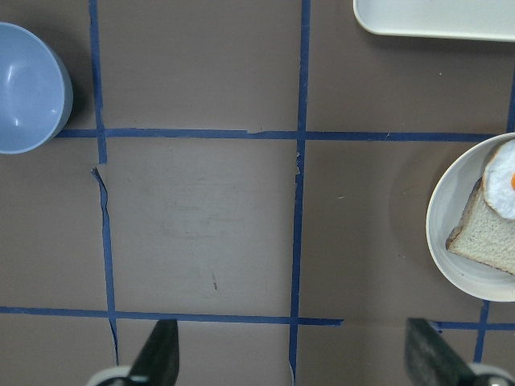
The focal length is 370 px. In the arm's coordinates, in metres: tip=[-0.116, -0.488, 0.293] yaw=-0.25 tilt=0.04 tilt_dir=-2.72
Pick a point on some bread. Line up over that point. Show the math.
Bread: at (484, 236)
Where the gripper would land: (279, 206)
Offset right in the image ≈ 0.237 m
Offset up in the image ≈ -0.036 m
Image right, in the arm's axes = (cos(yaw), sin(yaw)) = (cos(-0.25), sin(-0.25)) = (0.969, -0.247)
Image up, in the arm's axes = (-sin(yaw), cos(yaw)) = (0.247, 0.969)
Move = offset right · image right + offset up · image up = 0.237 · (0.969, -0.247) + (-0.036) · (0.247, 0.969) = (0.221, -0.093) m
Target = tip + move = (-0.116, -0.488) + (0.221, -0.093) = (0.105, -0.581) m
Distance to move = √(0.221² + (-0.093)²) = 0.240 m
Lined up already (within 0.02 m)? 0.240 ≥ 0.02, so no
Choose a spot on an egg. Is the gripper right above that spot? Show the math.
Egg: at (500, 170)
Where the gripper would land: (279, 206)
Offset right in the image ≈ 0.245 m
Offset up in the image ≈ 0.041 m
Image right, in the arm's axes = (cos(yaw), sin(yaw)) = (cos(-0.25), sin(-0.25)) = (0.969, -0.247)
Image up, in the arm's axes = (-sin(yaw), cos(yaw)) = (0.247, 0.969)
Move = offset right · image right + offset up · image up = 0.245 · (0.969, -0.247) + 0.041 · (0.247, 0.969) = (0.248, -0.021) m
Target = tip + move = (-0.116, -0.488) + (0.248, -0.021) = (0.132, -0.509) m
Distance to move = √(0.248² + (-0.021)²) = 0.249 m
Lined up (within 0.02 m)? 0.249 ≥ 0.02, so no
